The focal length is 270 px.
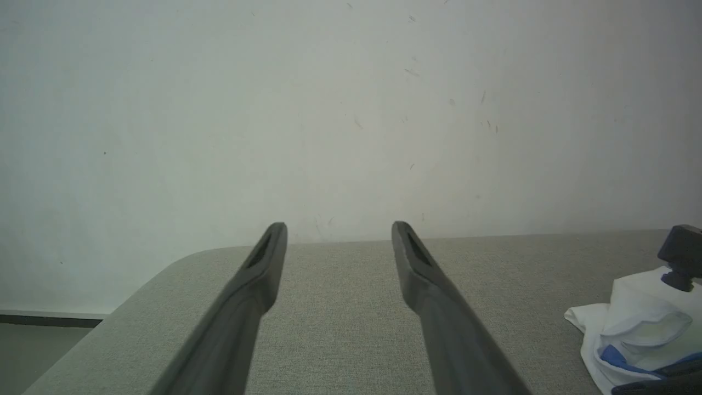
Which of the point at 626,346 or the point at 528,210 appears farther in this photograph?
the point at 528,210

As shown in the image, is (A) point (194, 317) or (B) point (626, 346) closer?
(B) point (626, 346)

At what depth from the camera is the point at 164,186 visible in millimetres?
643

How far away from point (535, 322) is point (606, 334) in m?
0.074

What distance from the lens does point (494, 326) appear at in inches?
11.50

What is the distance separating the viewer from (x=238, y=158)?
608 mm

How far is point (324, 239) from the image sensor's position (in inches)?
26.28

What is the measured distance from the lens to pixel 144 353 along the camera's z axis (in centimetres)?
31.1

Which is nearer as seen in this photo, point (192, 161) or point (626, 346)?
point (626, 346)

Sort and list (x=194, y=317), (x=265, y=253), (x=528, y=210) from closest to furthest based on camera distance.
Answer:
1. (x=265, y=253)
2. (x=194, y=317)
3. (x=528, y=210)

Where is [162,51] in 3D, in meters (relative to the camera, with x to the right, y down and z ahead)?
(-0.380, -0.284, 0.538)

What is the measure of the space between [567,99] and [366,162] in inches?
16.68

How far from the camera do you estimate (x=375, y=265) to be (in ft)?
1.446

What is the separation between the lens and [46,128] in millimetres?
608

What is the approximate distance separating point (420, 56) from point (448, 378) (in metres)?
0.558

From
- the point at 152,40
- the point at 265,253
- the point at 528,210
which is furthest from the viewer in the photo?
the point at 528,210

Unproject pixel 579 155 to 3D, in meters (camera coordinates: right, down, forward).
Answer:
(0.494, -0.075, 0.564)

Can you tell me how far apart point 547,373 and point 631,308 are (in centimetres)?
9.4

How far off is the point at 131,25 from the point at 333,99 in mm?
433

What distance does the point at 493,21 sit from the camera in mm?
488

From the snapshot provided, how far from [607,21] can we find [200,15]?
77.2 cm

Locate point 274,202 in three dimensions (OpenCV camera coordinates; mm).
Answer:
(-176, 27, 642)

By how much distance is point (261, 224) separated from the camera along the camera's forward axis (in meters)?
0.662
